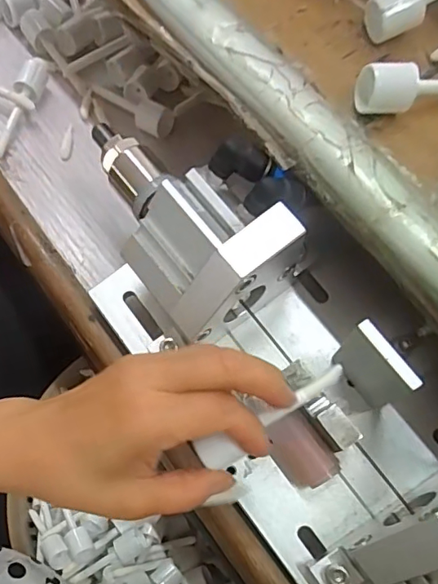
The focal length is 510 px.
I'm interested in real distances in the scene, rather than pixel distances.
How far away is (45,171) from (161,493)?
27.0cm

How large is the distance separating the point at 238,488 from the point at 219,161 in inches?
6.60

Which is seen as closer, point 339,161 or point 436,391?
point 339,161

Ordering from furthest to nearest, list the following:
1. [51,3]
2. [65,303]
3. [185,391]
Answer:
[51,3] → [65,303] → [185,391]

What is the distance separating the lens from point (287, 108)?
26.6 cm

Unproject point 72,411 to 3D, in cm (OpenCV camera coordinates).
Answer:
(-6.3, 5.1, 20.4)

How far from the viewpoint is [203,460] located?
22.5 cm

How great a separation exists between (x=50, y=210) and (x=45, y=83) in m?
0.111

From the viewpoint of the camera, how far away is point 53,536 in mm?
382

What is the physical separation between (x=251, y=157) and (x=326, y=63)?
72 mm

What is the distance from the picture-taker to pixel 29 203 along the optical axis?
1.214ft

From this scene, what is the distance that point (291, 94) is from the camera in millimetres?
268

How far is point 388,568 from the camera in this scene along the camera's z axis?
214 mm

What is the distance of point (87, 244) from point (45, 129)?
0.107 meters

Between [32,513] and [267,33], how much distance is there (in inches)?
15.82

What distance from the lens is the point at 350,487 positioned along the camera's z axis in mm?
269

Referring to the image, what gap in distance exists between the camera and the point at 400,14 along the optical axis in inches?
11.40

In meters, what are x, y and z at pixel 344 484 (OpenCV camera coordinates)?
(0.068, 0.106, 0.269)

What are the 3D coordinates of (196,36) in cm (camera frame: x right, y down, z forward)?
(-1.4, -12.5, 28.8)

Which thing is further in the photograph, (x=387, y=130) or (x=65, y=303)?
(x=65, y=303)

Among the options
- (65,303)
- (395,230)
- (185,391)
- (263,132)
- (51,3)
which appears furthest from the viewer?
(51,3)

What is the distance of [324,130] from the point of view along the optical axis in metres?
0.257

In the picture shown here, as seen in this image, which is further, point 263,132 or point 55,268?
point 55,268
